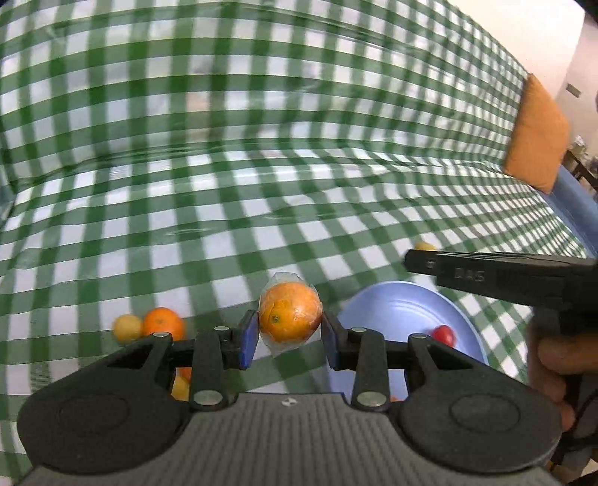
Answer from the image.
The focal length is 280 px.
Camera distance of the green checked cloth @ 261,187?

Roughly 38.5 centimeters

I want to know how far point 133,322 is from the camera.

Roughly 21.2 centimeters

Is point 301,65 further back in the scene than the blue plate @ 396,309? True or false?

True

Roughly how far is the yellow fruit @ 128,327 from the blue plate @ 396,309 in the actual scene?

Roughly 27.6 centimeters

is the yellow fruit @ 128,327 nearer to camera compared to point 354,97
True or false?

True

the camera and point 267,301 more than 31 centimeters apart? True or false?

False

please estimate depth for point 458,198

Roughly 52.5 centimeters

